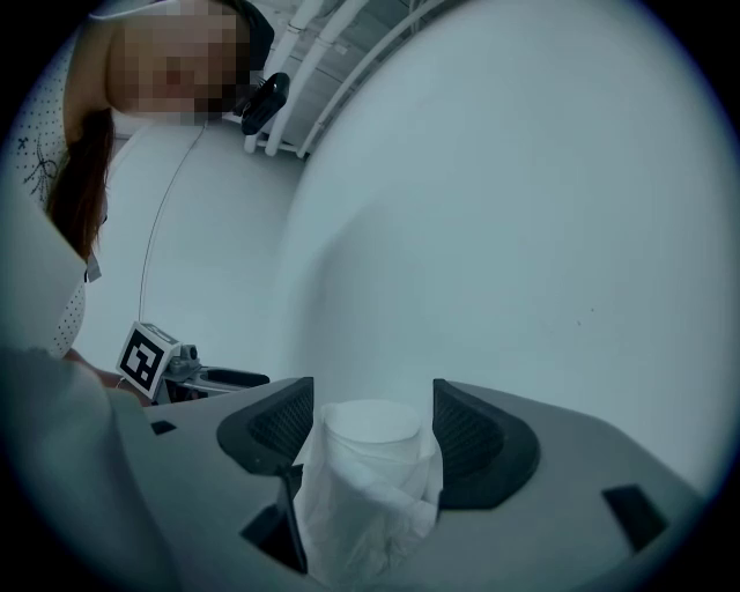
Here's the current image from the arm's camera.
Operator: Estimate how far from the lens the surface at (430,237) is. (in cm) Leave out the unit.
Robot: 13.1
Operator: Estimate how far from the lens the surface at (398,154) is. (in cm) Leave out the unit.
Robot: 18.9
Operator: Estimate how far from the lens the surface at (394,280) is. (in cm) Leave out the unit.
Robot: 15.3
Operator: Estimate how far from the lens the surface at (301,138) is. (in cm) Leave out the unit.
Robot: 101.3
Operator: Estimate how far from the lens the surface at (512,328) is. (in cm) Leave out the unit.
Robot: 7.6
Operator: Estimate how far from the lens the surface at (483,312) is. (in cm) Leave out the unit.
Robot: 9.0
